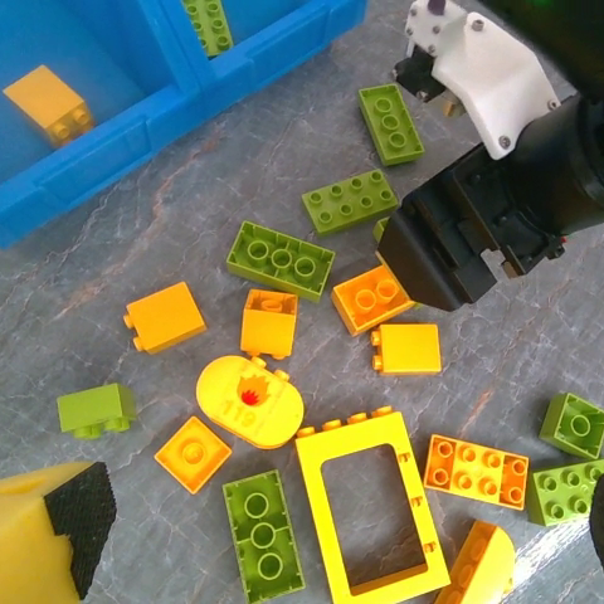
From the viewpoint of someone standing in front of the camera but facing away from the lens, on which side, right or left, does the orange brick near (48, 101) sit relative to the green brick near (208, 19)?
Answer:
left
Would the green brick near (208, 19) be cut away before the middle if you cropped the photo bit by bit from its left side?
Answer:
yes
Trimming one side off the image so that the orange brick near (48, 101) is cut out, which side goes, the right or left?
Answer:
left
